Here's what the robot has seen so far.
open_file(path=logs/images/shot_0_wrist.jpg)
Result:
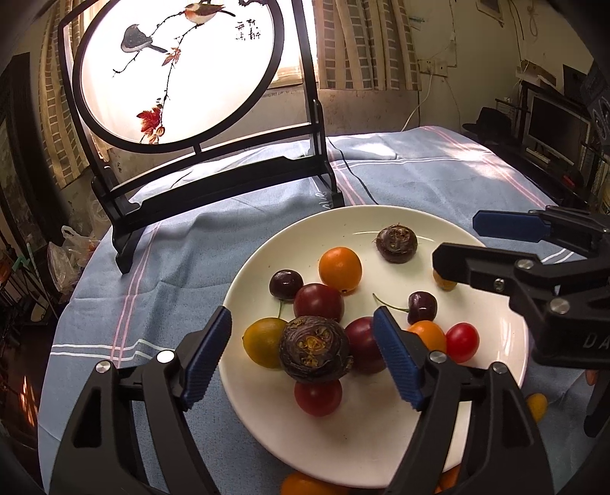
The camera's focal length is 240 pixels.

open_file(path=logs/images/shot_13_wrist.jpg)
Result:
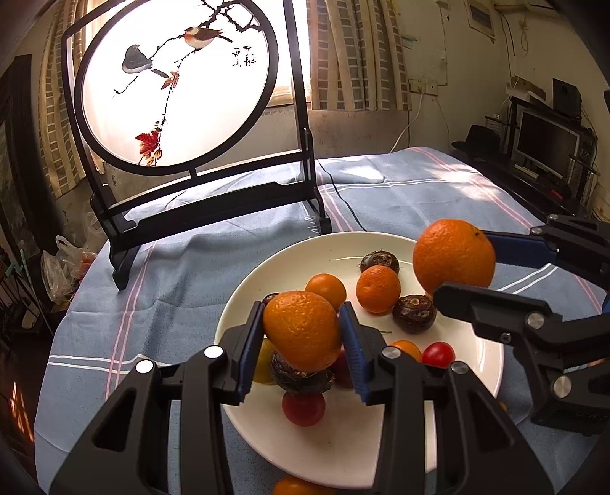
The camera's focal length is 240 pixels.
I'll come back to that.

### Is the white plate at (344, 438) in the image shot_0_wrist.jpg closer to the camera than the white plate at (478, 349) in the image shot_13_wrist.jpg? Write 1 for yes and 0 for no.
1

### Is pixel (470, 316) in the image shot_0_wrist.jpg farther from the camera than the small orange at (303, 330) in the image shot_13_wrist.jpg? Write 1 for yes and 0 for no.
1

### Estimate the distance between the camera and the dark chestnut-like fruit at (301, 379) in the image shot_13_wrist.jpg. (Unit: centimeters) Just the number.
12.9

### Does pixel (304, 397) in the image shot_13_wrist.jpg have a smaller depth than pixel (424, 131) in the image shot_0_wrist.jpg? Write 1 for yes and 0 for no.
1

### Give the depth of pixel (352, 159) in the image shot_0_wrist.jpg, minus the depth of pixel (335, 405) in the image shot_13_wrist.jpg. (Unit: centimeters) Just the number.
27.5

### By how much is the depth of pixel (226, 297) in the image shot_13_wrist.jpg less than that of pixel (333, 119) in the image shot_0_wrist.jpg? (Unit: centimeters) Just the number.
65.0

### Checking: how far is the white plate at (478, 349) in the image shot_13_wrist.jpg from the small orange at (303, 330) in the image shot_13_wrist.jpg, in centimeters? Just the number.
17.7

